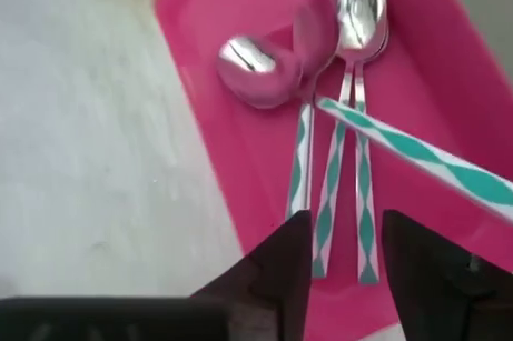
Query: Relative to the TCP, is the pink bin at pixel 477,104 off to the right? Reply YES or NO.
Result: YES.
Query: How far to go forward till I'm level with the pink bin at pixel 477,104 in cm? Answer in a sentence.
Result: Along the tool axis, the pink bin at pixel 477,104 sits beyond the tool tip by 7.3 centimetres.
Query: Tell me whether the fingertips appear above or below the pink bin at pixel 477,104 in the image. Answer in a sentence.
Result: In the image, the fingertips are below the pink bin at pixel 477,104.
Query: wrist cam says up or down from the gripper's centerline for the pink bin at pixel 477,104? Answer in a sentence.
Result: Seen from the hand camera, aiming at the pink bin at pixel 477,104 calls for a shift up.
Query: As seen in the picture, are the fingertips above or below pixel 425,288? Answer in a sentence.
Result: In the picture, the fingertips are above pixel 425,288.
